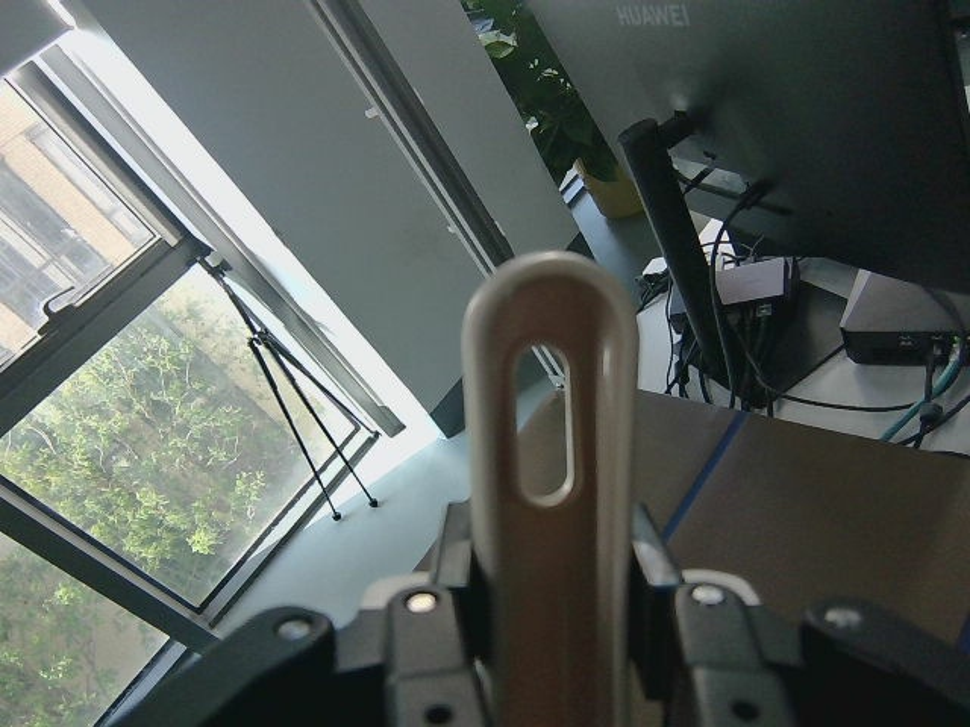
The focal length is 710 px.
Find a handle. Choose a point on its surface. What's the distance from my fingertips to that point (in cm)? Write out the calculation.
Where the fingertips would meet: at (548, 533), depth: about 15.9 cm
Handle: at (550, 552), depth: about 12.9 cm
Ahead = object depth - fingertip depth = 12.9 - 15.9 = -3.0 cm
Right of the fingertips: about -0.2 cm
Down from the fingertips: about -0.4 cm
Straight-line distance = sqrt(ahead^2 + right^2 + down^2) = sqrt((-3.0)^2 + (-0.2)^2 + (-0.4)^2) = 3.0 cm
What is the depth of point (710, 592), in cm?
10.9
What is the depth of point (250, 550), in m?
2.235
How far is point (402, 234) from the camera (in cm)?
188.6
